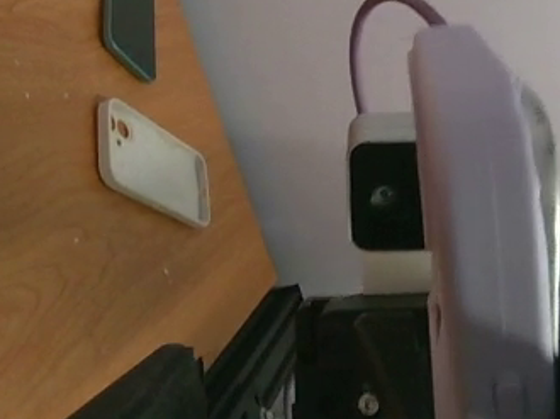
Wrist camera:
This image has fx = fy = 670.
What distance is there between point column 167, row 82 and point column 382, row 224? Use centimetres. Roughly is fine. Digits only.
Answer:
49
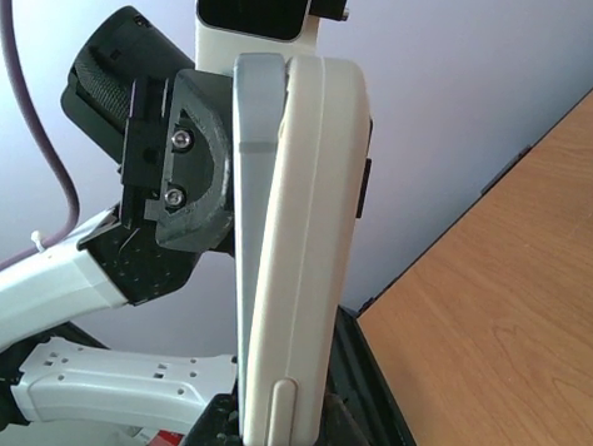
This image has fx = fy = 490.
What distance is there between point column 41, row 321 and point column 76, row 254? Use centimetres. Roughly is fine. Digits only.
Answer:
8
